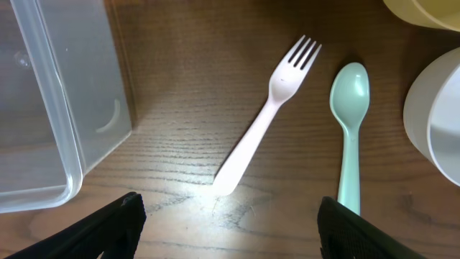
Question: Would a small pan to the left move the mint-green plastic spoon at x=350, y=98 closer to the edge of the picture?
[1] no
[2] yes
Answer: 2

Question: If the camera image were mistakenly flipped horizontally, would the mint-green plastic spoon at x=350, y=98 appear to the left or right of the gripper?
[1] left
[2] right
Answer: 1

